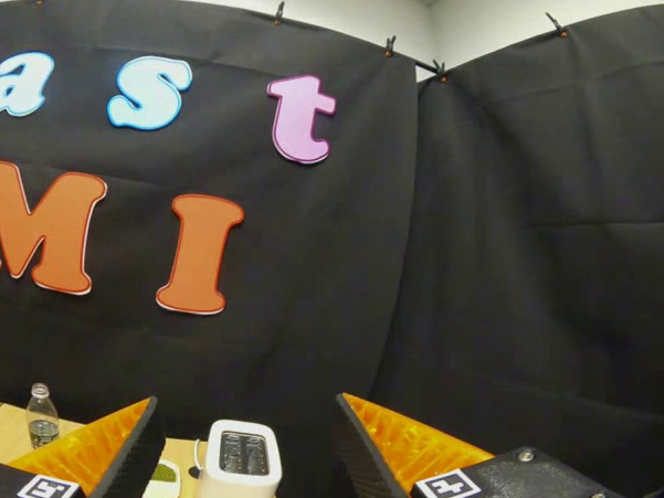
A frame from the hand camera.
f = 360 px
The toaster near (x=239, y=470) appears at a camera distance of 0.418 m.
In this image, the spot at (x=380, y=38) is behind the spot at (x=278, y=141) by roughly 0.626 m.
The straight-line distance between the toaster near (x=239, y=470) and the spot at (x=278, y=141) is 0.738 m.
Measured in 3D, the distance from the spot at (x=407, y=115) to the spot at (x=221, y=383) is 0.907 m.
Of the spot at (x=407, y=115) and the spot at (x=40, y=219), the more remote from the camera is the spot at (x=407, y=115).
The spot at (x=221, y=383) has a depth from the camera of 0.747 m.
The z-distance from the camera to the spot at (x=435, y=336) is 0.837 m.
